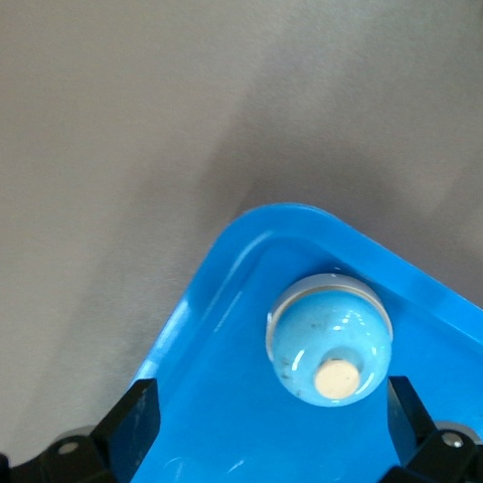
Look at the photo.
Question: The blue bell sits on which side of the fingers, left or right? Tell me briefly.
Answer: For the blue bell, it's right.

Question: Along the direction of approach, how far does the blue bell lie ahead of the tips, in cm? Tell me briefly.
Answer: 0.9 centimetres along the approach axis.

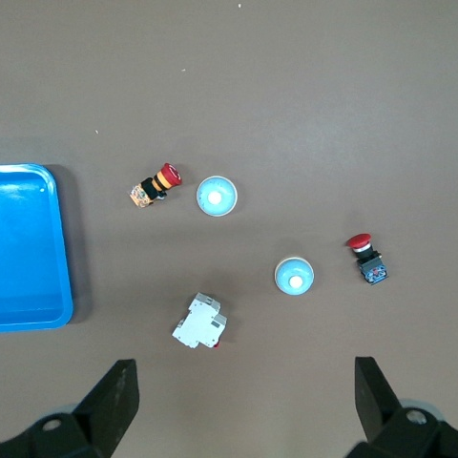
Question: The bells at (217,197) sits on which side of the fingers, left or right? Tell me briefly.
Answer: For the bells at (217,197), it's left.

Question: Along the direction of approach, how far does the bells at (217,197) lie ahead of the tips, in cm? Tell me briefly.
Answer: 40.6 centimetres along the approach axis.

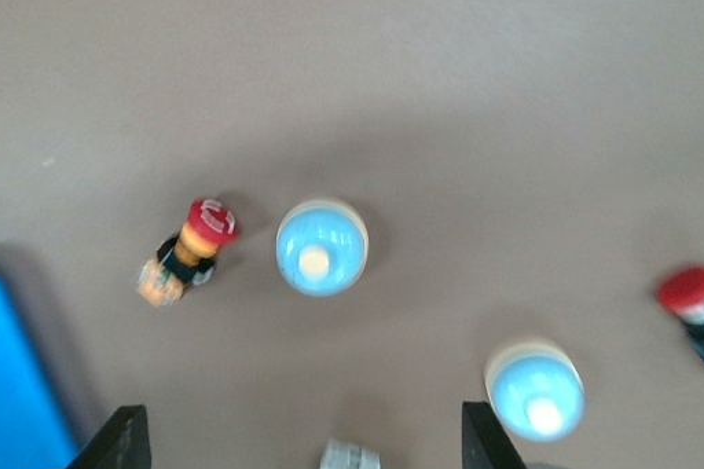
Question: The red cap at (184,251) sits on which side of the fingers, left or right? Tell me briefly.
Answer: For the red cap at (184,251), it's left.

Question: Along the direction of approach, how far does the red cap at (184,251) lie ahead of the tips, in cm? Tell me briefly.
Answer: 20.7 centimetres along the approach axis.

